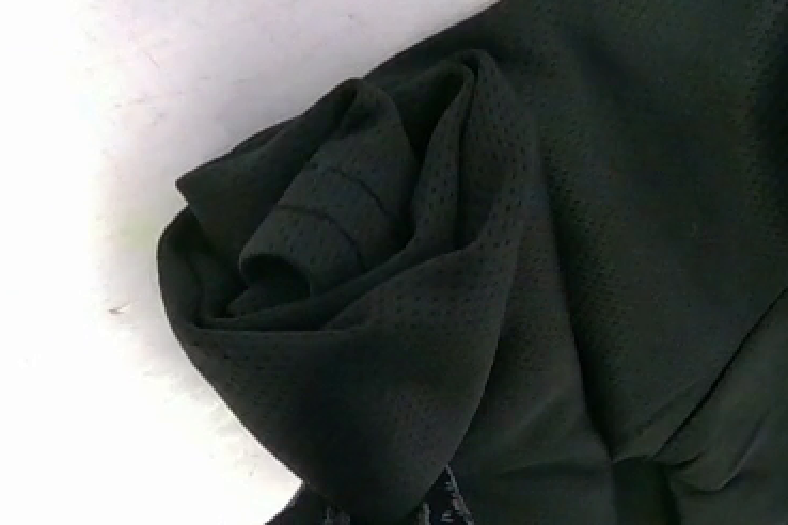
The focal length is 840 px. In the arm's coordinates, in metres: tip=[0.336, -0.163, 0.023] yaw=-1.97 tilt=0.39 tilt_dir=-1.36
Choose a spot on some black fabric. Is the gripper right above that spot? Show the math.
Black fabric: at (712, 250)
Going straight down, the gripper lands at: (372, 415)
Error right in the image ≈ 0.060 m
Error up in the image ≈ 0.032 m
Image right, in the arm's axes = (cos(yaw), sin(yaw)) = (cos(-1.97), sin(-1.97)) = (-0.389, -0.921)
Image up, in the arm's axes = (-sin(yaw), cos(yaw)) = (0.921, -0.389)
Move = error right × image right + error up × image up = 0.060 × (-0.389, -0.921) + 0.032 × (0.921, -0.389) = (0.006, -0.068) m
Goal = tip + move = (0.336, -0.163) + (0.006, -0.068) = (0.342, -0.231) m
Length of the move = √(0.006² + (-0.068)²) = 0.068 m
Lined up (within 0.02 m)? 0.068 ≥ 0.02, so no
